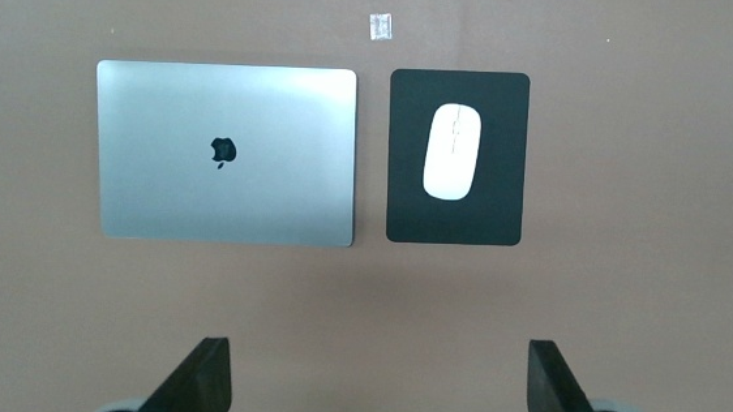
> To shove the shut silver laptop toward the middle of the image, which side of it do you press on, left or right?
left
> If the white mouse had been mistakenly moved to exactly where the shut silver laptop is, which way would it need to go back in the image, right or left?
right
